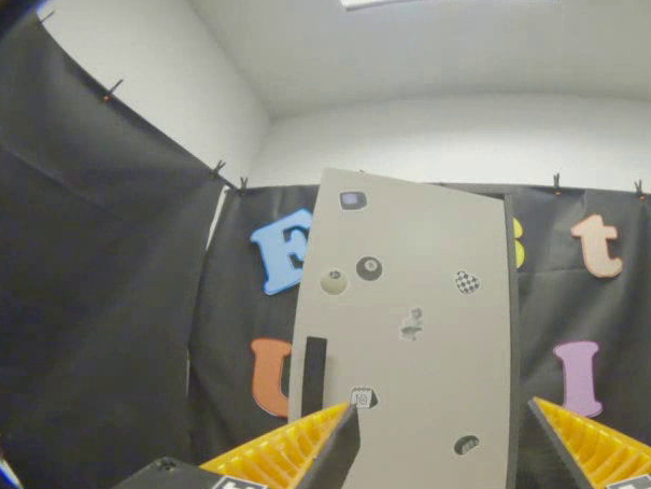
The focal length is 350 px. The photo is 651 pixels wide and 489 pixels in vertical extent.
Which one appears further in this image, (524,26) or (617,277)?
(524,26)

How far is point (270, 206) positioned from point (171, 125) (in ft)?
3.058

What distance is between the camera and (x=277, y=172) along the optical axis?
7.289ft

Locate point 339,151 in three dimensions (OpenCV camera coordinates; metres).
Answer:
(0.061, -0.667, 2.122)

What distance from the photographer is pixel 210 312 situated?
121.3 centimetres

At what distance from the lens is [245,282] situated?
1259mm

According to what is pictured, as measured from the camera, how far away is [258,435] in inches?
37.99

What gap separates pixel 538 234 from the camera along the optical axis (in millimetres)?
1089

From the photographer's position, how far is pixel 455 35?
1660mm

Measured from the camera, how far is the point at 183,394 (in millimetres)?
1067

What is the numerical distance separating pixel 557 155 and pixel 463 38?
1.051 meters

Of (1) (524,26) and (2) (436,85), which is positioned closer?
(1) (524,26)

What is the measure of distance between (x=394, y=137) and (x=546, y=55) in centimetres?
121.5

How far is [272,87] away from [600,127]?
228.1 cm

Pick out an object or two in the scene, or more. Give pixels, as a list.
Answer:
- shoe cabinet (424, 372)
- dark vertical handle (313, 375)

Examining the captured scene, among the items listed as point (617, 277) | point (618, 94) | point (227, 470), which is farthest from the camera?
point (618, 94)

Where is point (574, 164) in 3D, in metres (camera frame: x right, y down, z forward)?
(1.282, -0.536, 1.461)

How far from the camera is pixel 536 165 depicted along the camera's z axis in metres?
1.551
